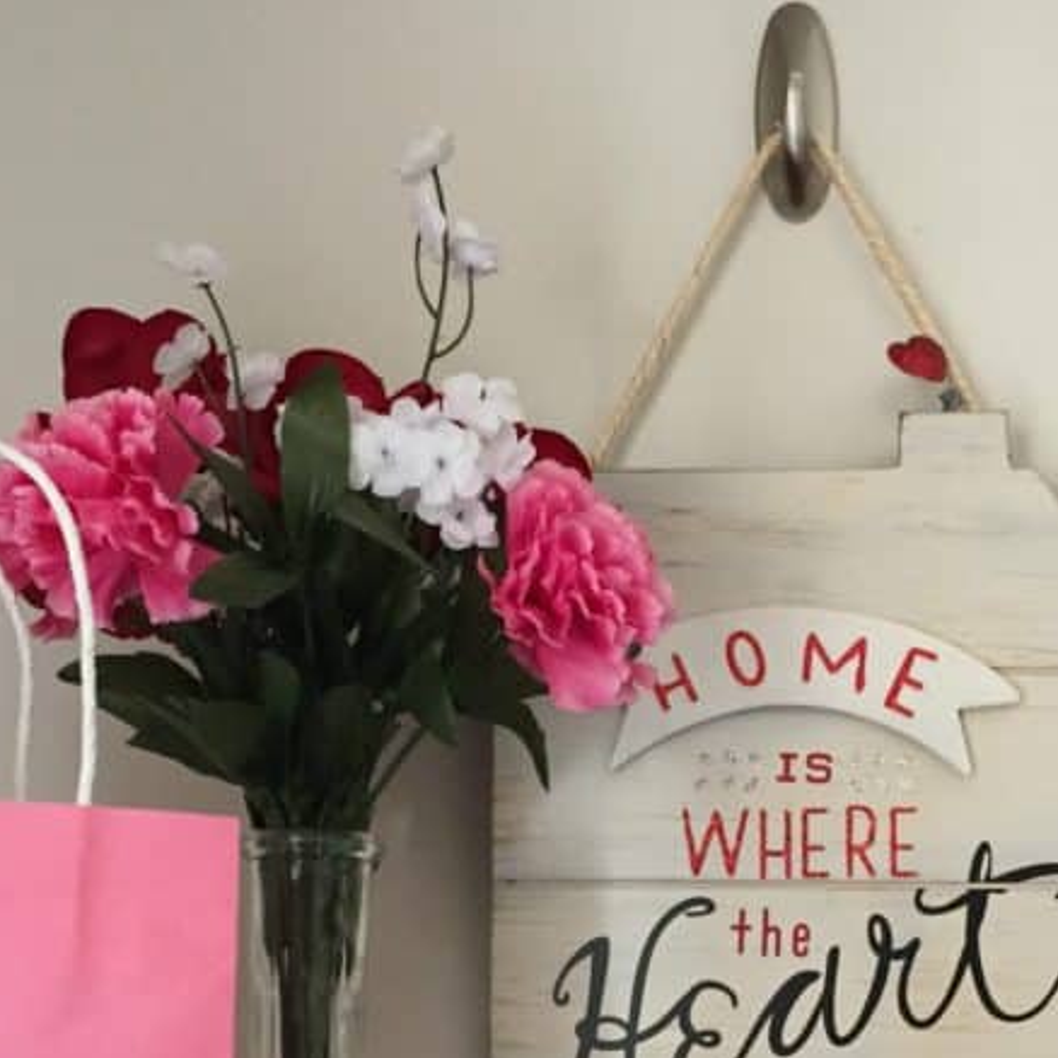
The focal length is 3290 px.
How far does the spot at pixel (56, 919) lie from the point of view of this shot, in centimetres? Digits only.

76.4

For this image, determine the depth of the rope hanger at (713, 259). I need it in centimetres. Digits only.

100.2

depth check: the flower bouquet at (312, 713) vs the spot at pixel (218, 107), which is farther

spot at pixel (218, 107)

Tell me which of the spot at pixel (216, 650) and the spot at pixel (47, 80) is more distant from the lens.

spot at pixel (47, 80)

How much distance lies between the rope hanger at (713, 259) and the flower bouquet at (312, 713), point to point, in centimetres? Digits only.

22.5

